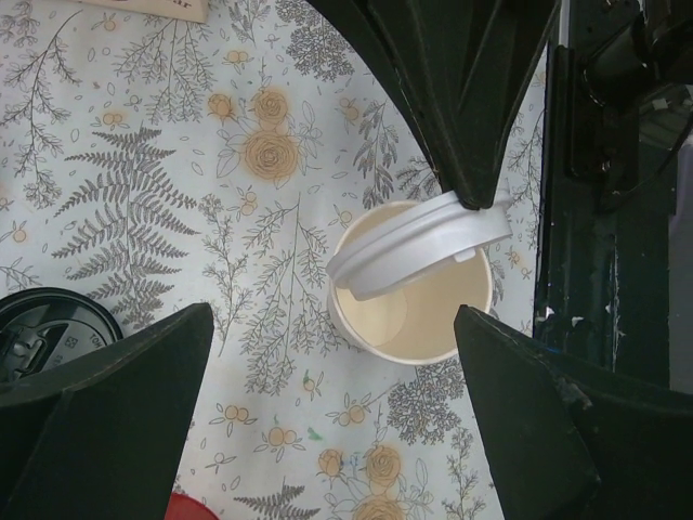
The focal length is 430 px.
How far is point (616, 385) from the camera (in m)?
0.08
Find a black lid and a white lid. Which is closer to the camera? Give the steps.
Black lid: at (51, 325), depth ≈ 27.8 cm
White lid: at (439, 233), depth ≈ 16.0 cm
Comparison: 16.0 < 27.8
Closer to the camera: white lid
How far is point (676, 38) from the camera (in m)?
0.29
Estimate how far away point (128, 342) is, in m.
0.10
